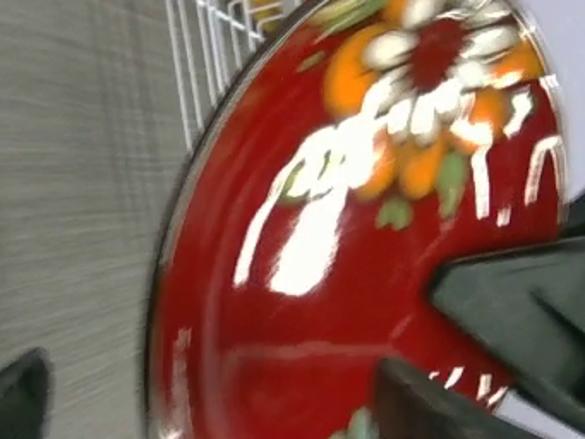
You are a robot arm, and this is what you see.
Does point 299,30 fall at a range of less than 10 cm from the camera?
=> no
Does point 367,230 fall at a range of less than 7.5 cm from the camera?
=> no
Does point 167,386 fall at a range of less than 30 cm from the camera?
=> yes
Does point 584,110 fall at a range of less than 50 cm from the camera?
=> no
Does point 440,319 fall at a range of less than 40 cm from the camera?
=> yes
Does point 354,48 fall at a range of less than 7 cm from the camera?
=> no
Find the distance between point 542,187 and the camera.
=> 21.5 cm
